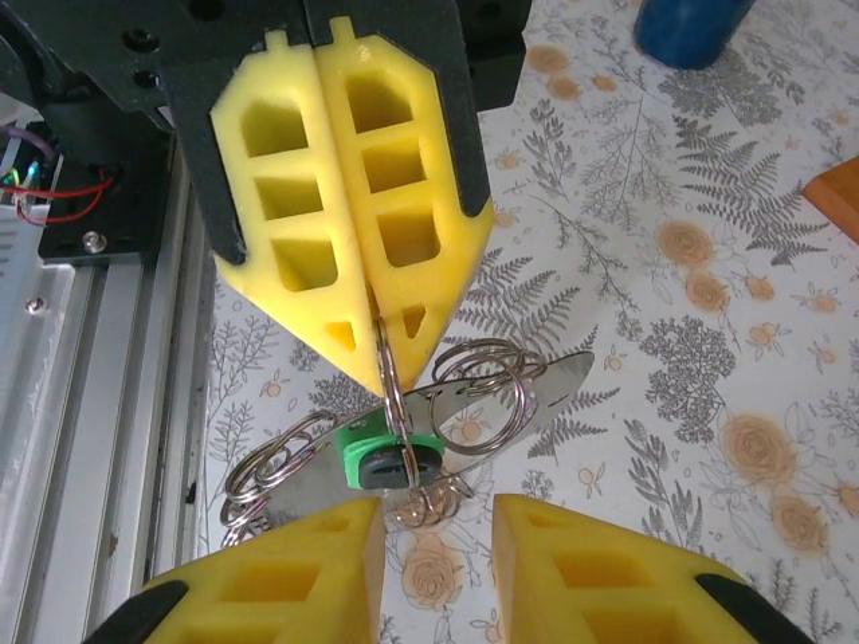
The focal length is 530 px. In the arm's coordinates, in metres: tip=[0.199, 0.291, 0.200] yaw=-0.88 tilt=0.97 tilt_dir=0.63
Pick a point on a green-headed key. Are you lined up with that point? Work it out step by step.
Green-headed key: at (387, 464)
Where the gripper would land if lowered vertically: (404, 589)
Error right in the picture: about -0.009 m
Error up in the picture: about 0.014 m
Picture right, in the arm's axes = (cos(yaw), sin(yaw)) = (cos(-0.88), sin(-0.88)) = (0.637, -0.771)
Picture up, in the arm's axes = (-sin(yaw), cos(yaw)) = (0.771, 0.637)
Move = error right * picture right + error up * picture up = -0.009 * (0.637, -0.771) + 0.014 * (0.771, 0.637) = (0.005, 0.016) m
New position = tip + move = (0.199, 0.291) + (0.005, 0.016) = (0.204, 0.307) m
Distance to move = sqrt(0.005^2 + 0.016^2) = 0.017 m
Lined up (within 0.02 m)? 0.017 < 0.02, so yes
